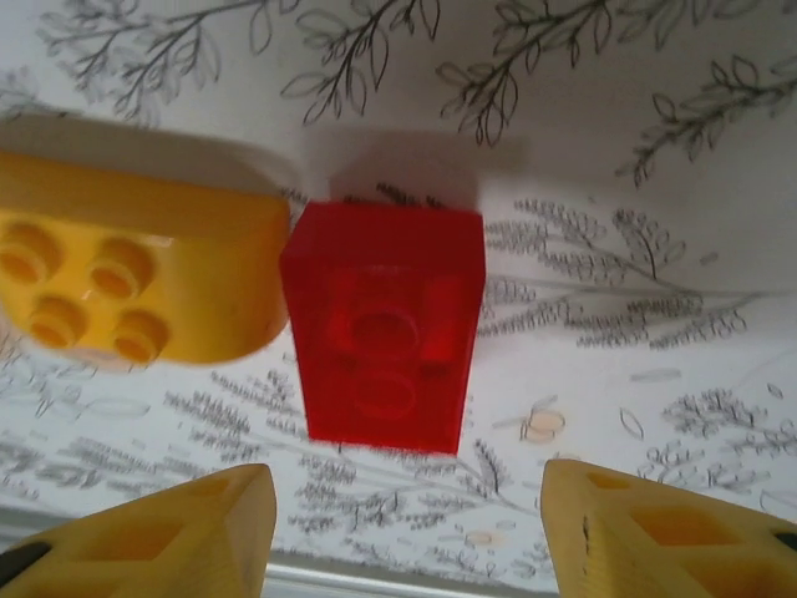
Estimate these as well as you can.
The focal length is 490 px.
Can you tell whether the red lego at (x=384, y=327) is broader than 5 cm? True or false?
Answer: false
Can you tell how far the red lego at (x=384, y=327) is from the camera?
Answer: That's 8.3 cm.
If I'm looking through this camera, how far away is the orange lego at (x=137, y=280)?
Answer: It's roughly 8.2 cm from the lens.
